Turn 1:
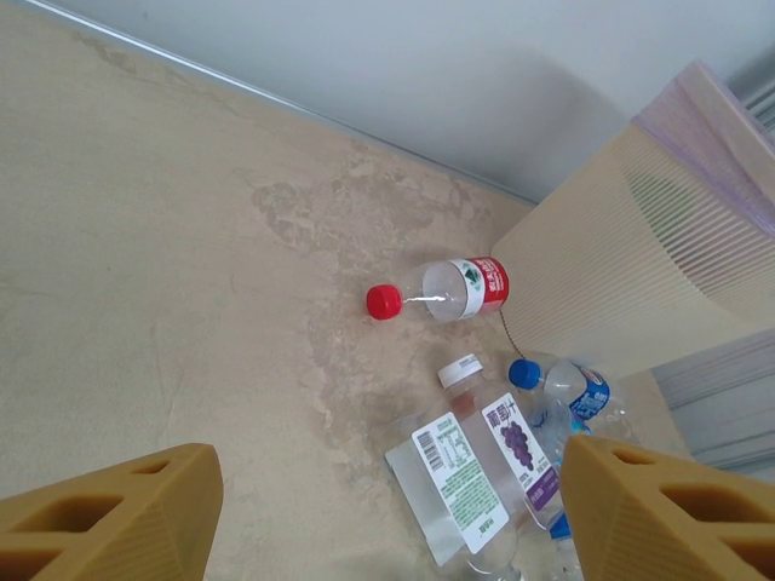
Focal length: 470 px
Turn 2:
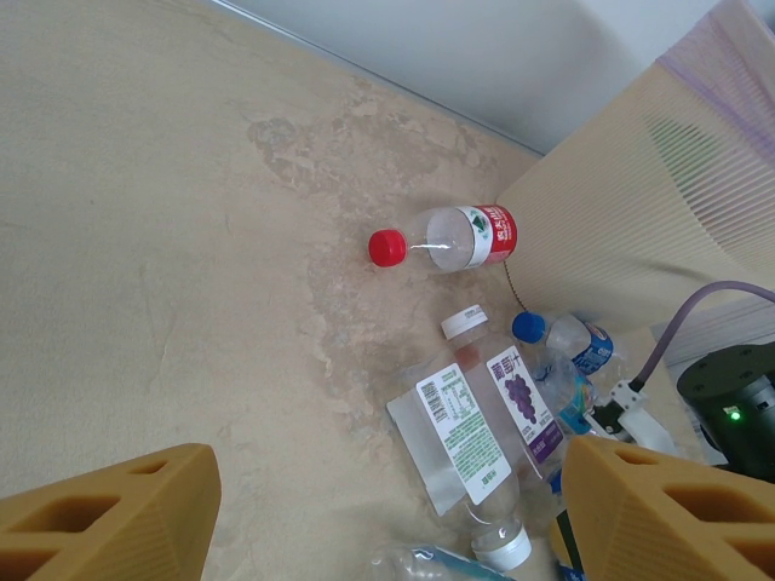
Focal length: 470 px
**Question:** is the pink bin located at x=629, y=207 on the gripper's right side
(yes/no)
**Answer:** yes

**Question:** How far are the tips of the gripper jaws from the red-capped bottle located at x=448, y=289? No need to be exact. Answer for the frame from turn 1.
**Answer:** 377mm

